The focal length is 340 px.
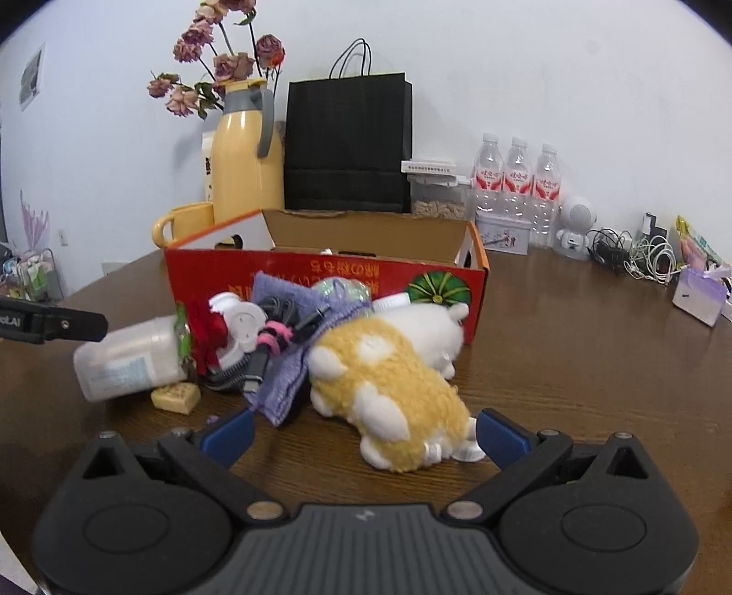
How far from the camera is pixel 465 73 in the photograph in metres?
0.545

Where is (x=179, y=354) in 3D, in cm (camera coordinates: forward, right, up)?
(20.1, -12.4, -1.6)

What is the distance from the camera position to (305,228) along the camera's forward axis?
0.507m

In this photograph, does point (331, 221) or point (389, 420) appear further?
point (331, 221)

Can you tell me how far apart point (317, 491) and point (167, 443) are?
10.5 cm

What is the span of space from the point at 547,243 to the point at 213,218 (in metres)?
0.686

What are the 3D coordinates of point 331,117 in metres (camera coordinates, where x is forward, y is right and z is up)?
(0.576, -0.069, 0.417)

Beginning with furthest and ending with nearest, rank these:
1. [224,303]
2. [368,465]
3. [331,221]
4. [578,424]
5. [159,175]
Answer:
[159,175]
[331,221]
[224,303]
[578,424]
[368,465]

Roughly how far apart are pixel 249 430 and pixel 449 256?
419mm

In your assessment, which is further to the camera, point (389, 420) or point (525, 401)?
point (525, 401)

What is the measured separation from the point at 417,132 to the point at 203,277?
1.841 feet

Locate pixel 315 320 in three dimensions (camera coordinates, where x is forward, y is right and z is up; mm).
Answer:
(214, -32, 6)

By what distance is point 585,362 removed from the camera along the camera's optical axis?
0.888 feet

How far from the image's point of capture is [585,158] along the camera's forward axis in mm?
554

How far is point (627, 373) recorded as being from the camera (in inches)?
9.90

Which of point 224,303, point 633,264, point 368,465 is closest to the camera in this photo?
point 368,465

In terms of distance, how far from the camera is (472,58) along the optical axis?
52.3cm

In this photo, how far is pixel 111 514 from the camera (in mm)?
43

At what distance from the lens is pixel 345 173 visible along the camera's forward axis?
0.617 meters

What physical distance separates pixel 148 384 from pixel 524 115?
0.773 m

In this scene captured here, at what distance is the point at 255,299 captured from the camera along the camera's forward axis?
0.942 feet

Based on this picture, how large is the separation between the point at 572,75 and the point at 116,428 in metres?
0.916

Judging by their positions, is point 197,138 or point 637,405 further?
point 197,138
